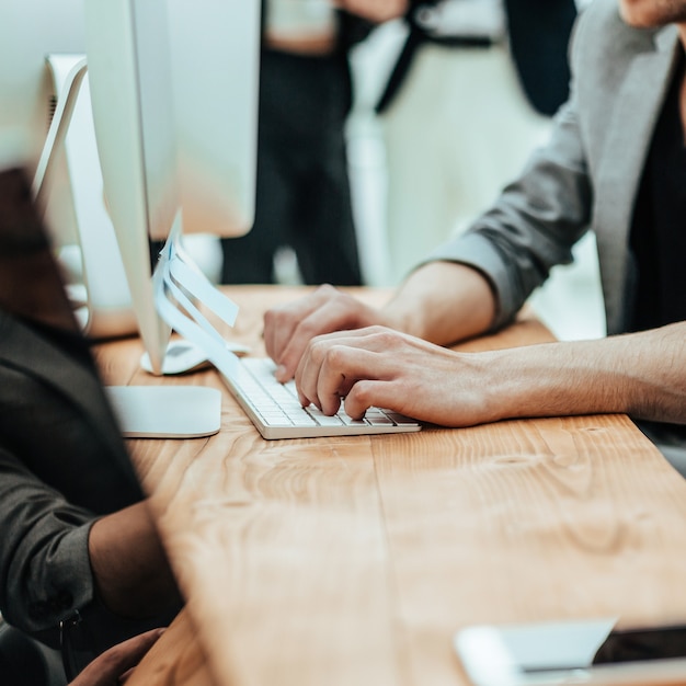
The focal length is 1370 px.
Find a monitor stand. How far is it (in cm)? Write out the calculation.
Position in the image: (127, 400)
Opposite edges: (48, 58), (176, 436)
Size in pixels = √((176 - 48)² + (436 - 58)²) = 399 px
Actual size ≈ 29.5 cm
Depth = focal length · actual size / size in pixels = 1370 · 29.5 / 399 = 101.3 cm
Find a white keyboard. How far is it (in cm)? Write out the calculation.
Position in the image: (290, 412)
Opposite edges: (225, 381), (418, 430)
Size in pixels = √((418 - 225)² + (430 - 381)²) = 199 px
Actual size ≈ 14.4 cm
Depth = focal length · actual size / size in pixels = 1370 · 14.4 / 199 = 99.1 cm
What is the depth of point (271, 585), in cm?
75.9
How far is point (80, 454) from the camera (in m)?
0.941
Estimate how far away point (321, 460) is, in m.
0.915
